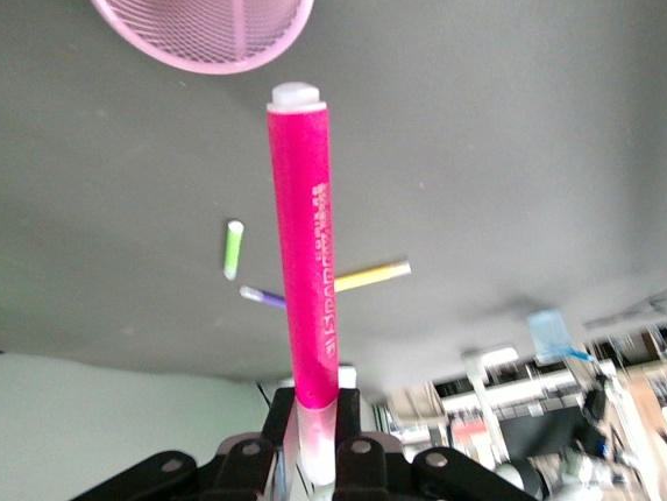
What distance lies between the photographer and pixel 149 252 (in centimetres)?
55.6

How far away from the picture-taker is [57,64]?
313mm

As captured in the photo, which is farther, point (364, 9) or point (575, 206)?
point (575, 206)

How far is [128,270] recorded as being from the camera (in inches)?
23.25

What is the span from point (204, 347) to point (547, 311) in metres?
0.815

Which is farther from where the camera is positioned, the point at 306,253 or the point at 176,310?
the point at 176,310

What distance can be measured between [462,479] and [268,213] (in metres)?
0.438

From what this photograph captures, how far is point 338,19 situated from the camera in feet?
1.019

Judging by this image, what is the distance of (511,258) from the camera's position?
29.12 inches

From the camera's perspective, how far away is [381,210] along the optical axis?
0.544 metres

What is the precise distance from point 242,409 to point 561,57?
3.843 feet

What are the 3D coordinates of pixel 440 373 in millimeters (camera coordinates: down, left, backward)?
(469, -409, -1697)

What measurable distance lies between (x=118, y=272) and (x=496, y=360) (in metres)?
1.374

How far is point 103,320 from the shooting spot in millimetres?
728

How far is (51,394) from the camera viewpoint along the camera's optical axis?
0.827 metres

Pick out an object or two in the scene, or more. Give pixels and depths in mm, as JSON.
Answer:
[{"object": "pink marker", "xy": [309, 259], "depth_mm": 120}, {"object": "pink cup", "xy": [200, 25], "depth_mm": 229}]

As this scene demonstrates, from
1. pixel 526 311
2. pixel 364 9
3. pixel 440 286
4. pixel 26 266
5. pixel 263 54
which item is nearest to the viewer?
pixel 263 54

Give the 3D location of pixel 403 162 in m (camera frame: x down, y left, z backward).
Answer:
(-0.090, -0.072, -0.465)
